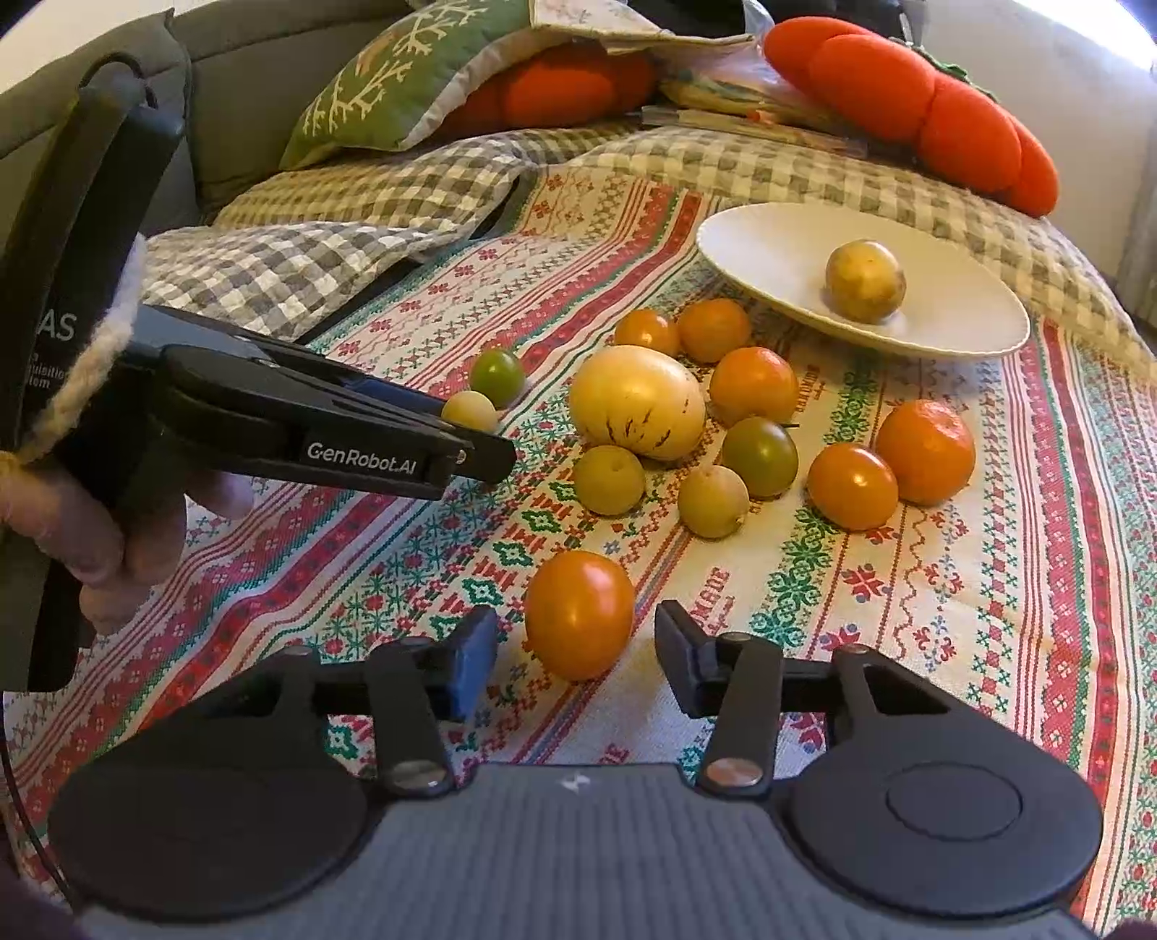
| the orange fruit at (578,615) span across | 3.2 cm |
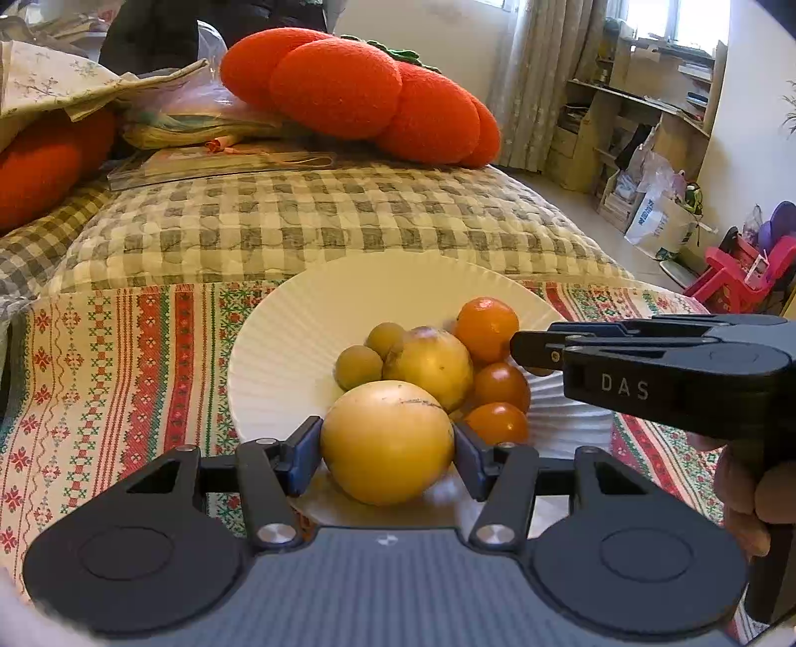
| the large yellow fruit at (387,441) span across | 4.8 cm |
